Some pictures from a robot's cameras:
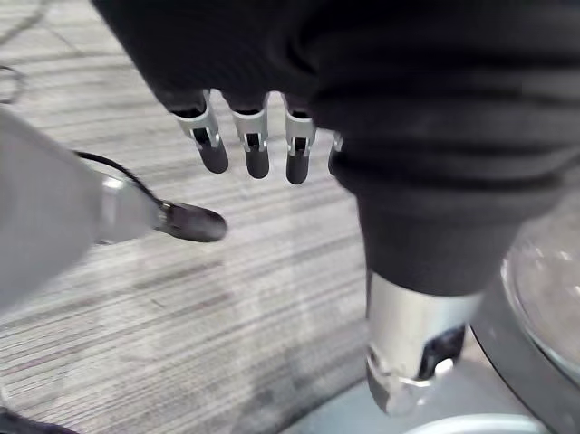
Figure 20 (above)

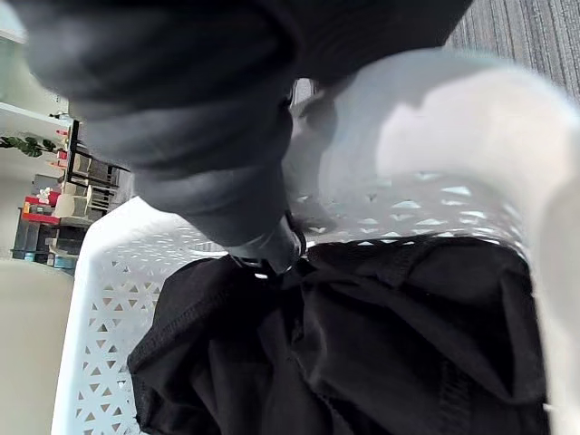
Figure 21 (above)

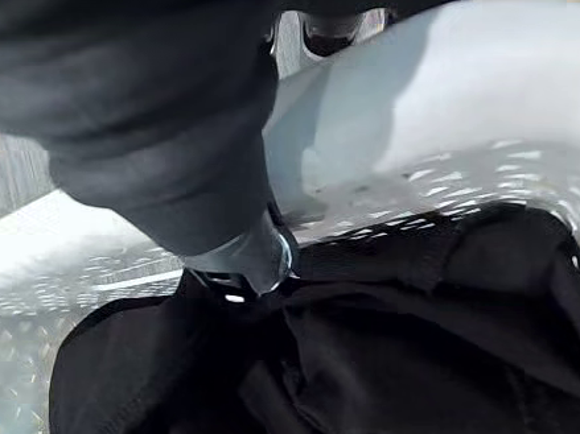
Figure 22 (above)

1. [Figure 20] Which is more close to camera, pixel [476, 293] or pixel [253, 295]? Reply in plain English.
The closer one is pixel [476, 293].
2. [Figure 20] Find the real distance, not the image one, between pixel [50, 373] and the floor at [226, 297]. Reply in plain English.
My estimate is 29.4 cm.
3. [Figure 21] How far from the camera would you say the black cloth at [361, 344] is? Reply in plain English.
It's 8.7 cm away.
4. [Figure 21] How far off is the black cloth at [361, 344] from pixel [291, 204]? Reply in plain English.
I'd say 5.0 cm.
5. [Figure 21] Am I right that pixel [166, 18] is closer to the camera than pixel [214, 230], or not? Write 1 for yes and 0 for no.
1
